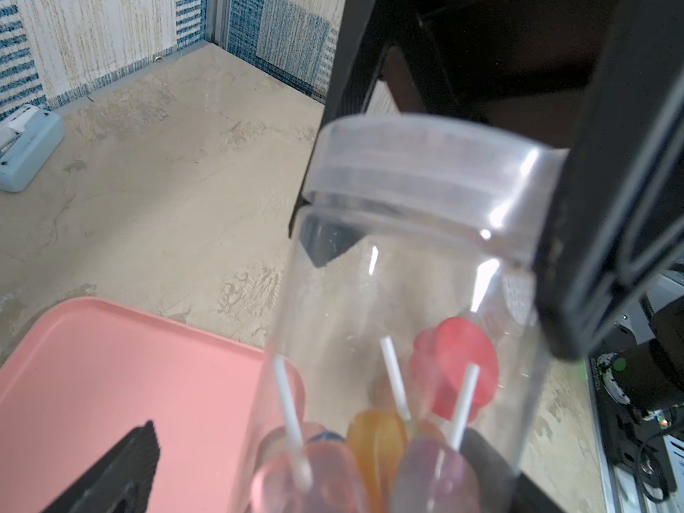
Q1. camera to the spot at pixel (208, 102) distance pls
A1. 19.8 inches

Q2. How long would a straight line from the spot at pixel (99, 28) to the spot at pixel (600, 457) be?
A2. 29.8 inches

Q3. Judging by depth only, is the spot at pixel (204, 54) nearer to the viewer than the spot at pixel (600, 457)?
A3. no

Q4. Distance of the spot at pixel (369, 13) from the lens?
A4. 3.6 inches

Q5. Looking at this photo, what's the depth of the spot at pixel (265, 249)?
A5. 14.9 inches

Q6. From the viewpoint of this shot, is the spot at pixel (99, 28) under 11 inches away?
A6. no

